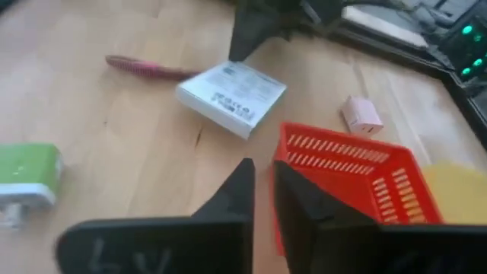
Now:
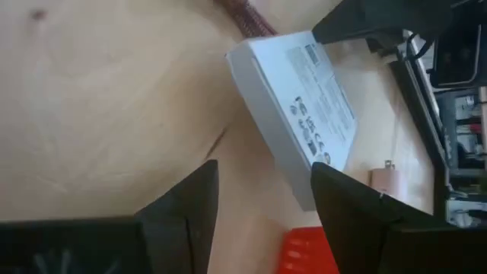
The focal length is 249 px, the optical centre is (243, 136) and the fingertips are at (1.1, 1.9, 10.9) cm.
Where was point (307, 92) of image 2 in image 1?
[226, 90]
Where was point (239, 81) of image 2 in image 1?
[185, 104]
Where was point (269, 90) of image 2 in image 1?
[197, 99]
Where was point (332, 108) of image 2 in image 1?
[252, 88]
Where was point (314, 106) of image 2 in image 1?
[232, 93]
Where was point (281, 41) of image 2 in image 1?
[202, 75]
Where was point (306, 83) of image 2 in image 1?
[224, 85]
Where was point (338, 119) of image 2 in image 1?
[259, 91]
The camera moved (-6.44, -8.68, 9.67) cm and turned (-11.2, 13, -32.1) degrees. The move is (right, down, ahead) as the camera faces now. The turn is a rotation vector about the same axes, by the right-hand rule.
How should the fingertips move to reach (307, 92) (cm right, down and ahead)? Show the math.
Match in image 1: (226, 90)
Lens distortion: small
Without the rotation = (226, 90) rotated by (11.2, -13, 32.1) degrees = (212, 19)
Disparity in x = 212 - 307 = -95 px
Pixels from centre = 212 - 243 = -31 px
Depth = (focal length · move right - pixels from centre · move ahead) / disparity = (249 · (-6.44) - (-31) · 9.67) / (-95) = (-1603.56 - (-299.77)) / (-95) = -1303.79 / (-95) = 13.7 cm
Right of the camera = (x - centre x) · depth / focal length = (307 - 243) · 13.7 / 249 = 3.5 cm
Down from the camera = (y - centre y) · depth / focal length = (92 - 136) · 13.7 / 249 = -2.4 cm
From the fingertips = (right, down, depth) - fingertips = (3.5, -2.4, 13.7) - (1.1, 1.9, 10.9) = (2.4, -4.3, 2.8) cm
Would the fingertips close on that exact spot? no
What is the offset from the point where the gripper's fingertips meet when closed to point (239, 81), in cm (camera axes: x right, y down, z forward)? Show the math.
Match in image 1: (185, 104)
Lens distortion: small
Without the rotation = (185, 104) rotated by (11.2, -13, 32.1) degrees = (163, 4)
Disparity in y = 4 - 81 = -77 px
Pixels from centre = 4 - 136 = -132 px
Depth = (focal length · move down - pixels from centre · move ahead) / disparity = (249 · (-8.68) - (-132) · 9.67) / (-77) = (-2161.32 - (-1276.44)) / (-77) = -884.88 / (-77) = 11.5 cm
Right of the camera = (x - centre x) · depth / focal length = (239 - 243) · 11.5 / 249 = -0.2 cm
Down from the camera = (y - centre y) · depth / focal length = (81 - 136) · 11.5 / 249 = -2.5 cm
From the fingertips = (right, down, depth) - fingertips = (-0.2, -2.5, 11.5) - (1.1, 1.9, 10.9) = (-1.3, -4.4, 0.6) cm
Would the fingertips close on that exact spot? no
